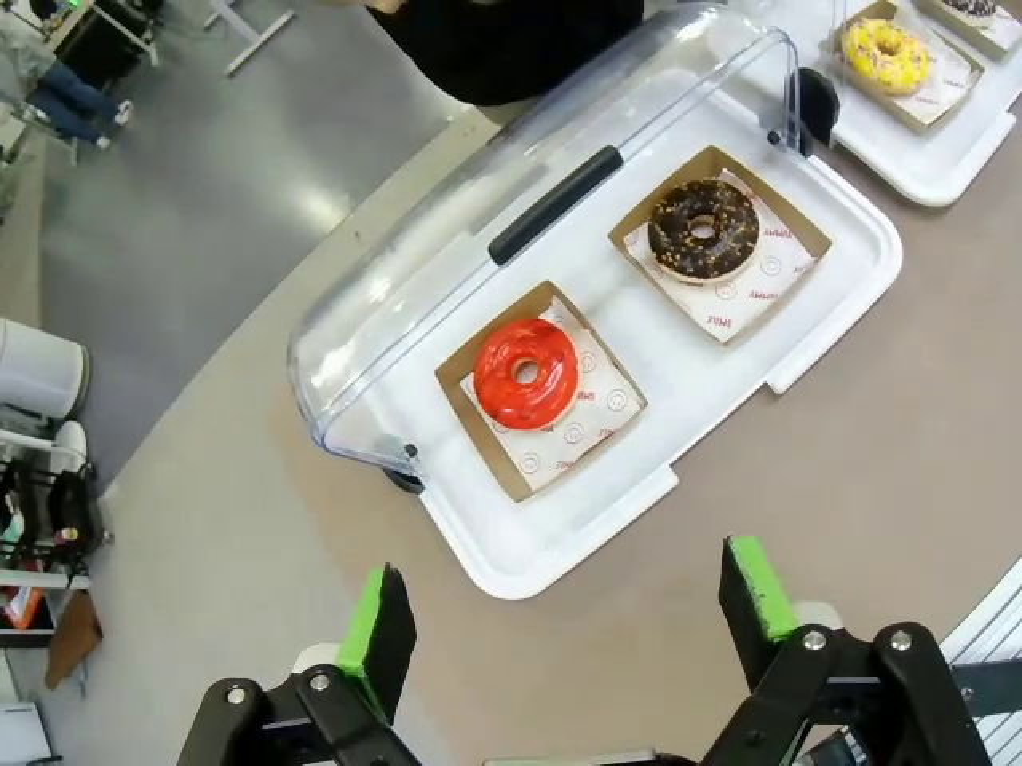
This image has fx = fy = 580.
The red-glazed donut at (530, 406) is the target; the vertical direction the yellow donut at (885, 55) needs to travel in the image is down.
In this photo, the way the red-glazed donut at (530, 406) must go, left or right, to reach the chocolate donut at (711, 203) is right.
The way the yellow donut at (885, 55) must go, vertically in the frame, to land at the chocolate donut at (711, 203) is down.
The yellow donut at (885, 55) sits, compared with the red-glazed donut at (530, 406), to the right in the photo.
